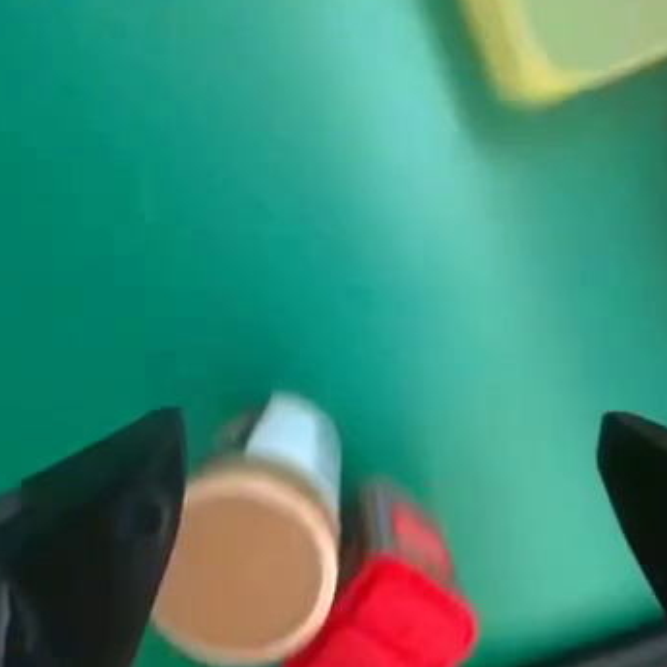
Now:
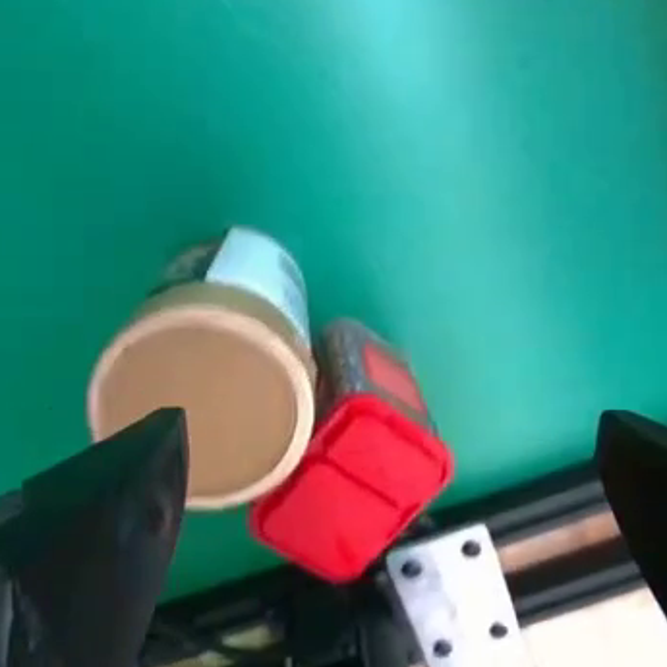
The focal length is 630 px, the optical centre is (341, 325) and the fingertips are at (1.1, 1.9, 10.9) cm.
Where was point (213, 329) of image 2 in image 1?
[250, 498]
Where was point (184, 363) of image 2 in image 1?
[226, 530]
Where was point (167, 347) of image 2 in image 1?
[212, 515]
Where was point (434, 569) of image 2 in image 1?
out of view
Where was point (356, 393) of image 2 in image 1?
[384, 553]
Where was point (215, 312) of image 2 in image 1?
[253, 481]
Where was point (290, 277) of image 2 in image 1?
[326, 442]
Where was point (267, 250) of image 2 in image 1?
[304, 416]
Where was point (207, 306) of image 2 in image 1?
[246, 475]
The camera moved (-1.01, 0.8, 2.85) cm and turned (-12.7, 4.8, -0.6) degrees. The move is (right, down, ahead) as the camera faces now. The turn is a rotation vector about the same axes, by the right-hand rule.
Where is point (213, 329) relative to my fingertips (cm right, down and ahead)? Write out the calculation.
Match in image 1: (250, 498)
Lens distortion: small, but there's too little parallax to triangulate reliably
Depth by eye: about 15.5 cm
Right of the camera = (x - centre x) * depth / focal length = (213 - 341) * 15.5 / 630 = -3.1 cm
Down from the camera = (y - centre y) * depth / focal length = (329 - 325) * 15.5 / 630 = 0.1 cm
From the fingertips = (right, down, depth) - fingertips = (-3.1, 0.1, 15.5) - (1.1, 1.9, 10.9) = (-4.2, -1.8, 4.6) cm
Between the fingers? no
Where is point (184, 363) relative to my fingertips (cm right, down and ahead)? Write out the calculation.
Match in image 1: (226, 530)
Lens distortion: small
With the camera's turn undone = (226, 530) rotated by (12.7, -4.8, 0.6) degrees = (175, 385)
Shift in y = 385 - 363 = 22 px
Pixels from centre = 385 - 325 = 60 px
Depth = (focal length * move down - pixels from centre * move ahead) / shift = (630 * 0.8 - 60 * 2.85) / 22 = (504 - 171) / 22 = 333 / 22 = 15.1 cm
Right of the camera = (x - centre x) * depth / focal length = (184 - 341) * 15.1 / 630 = -3.8 cm
Down from the camera = (y - centre y) * depth / focal length = (363 - 325) * 15.1 / 630 = 0.9 cm
From the fingertips = (right, down, depth) - fingertips = (-3.8, 0.9, 15.1) - (1.1, 1.9, 10.9) = (-4.9, -1.0, 4.2) cm
Between the fingers? no
